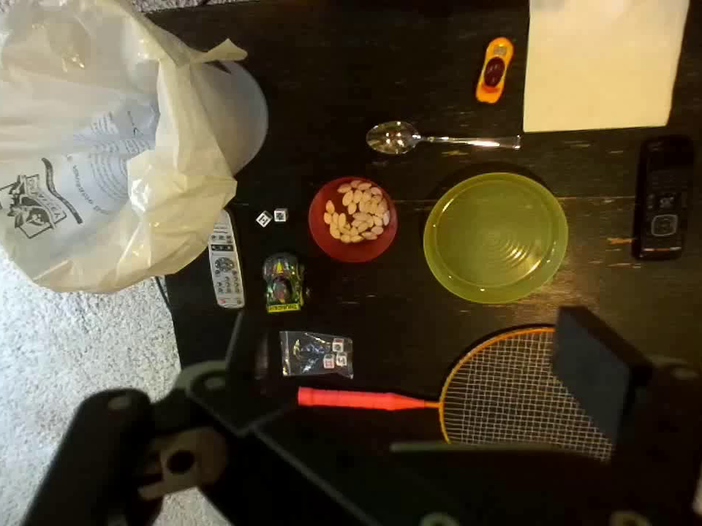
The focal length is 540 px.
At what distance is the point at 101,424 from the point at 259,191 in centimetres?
70.8

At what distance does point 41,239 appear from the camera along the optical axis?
536mm

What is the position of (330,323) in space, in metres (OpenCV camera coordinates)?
(-0.033, 0.096, 0.853)

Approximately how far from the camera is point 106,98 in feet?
1.89

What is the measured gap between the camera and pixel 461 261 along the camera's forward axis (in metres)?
0.78

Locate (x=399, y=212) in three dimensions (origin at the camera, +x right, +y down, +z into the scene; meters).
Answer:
(0.068, -0.072, 0.768)

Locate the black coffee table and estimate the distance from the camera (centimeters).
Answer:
(380,313), 83.3 centimeters

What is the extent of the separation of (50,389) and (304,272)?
1.31m

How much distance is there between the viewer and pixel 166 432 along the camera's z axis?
0.11 metres

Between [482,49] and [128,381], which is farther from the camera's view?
[128,381]

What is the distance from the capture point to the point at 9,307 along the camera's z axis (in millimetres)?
1582

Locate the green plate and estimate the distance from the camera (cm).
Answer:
(495, 238), 76.2 cm

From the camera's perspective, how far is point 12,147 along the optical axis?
1.707 feet

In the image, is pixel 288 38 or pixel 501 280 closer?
pixel 288 38

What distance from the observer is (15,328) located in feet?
5.27

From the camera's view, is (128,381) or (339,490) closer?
(339,490)

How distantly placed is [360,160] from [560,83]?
26.2 centimetres

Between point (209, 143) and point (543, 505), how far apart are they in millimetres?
458

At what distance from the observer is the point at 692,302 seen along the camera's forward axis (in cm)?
75.6
